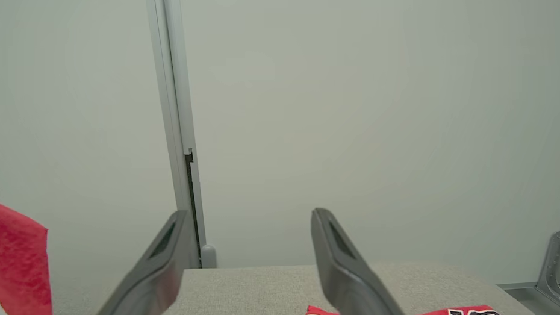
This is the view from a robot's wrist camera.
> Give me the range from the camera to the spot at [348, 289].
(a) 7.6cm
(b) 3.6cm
(a)
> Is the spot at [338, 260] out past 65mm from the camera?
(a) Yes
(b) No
(a)
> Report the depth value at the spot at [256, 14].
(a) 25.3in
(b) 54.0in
(a)
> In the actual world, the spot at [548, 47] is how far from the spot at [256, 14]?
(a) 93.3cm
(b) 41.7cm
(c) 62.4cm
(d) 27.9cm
(c)
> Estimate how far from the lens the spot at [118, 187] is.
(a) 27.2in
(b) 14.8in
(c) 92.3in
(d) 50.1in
(a)
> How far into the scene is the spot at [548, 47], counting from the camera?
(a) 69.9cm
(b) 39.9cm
(a)
